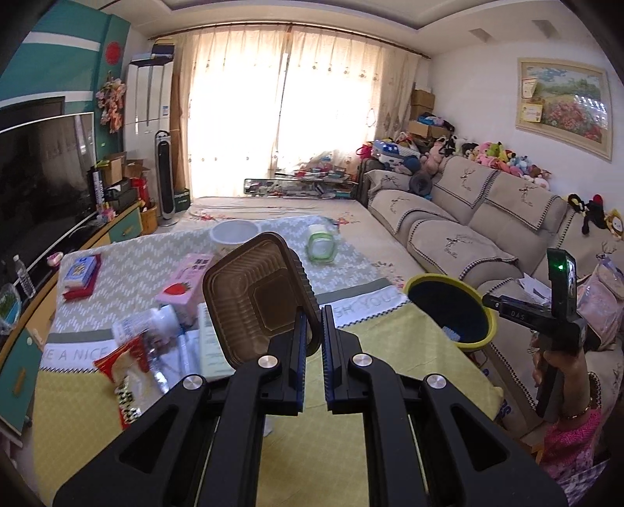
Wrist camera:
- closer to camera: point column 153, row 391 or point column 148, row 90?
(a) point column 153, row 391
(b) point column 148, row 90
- a
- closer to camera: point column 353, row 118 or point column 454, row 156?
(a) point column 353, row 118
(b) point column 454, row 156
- b
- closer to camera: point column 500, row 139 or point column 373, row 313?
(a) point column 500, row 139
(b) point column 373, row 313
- b
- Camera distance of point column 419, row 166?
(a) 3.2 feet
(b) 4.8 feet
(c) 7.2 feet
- c
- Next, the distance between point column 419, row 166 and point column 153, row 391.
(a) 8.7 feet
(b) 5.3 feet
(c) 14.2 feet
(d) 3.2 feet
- a
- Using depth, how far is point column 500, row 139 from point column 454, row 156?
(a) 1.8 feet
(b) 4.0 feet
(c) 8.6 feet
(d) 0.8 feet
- a
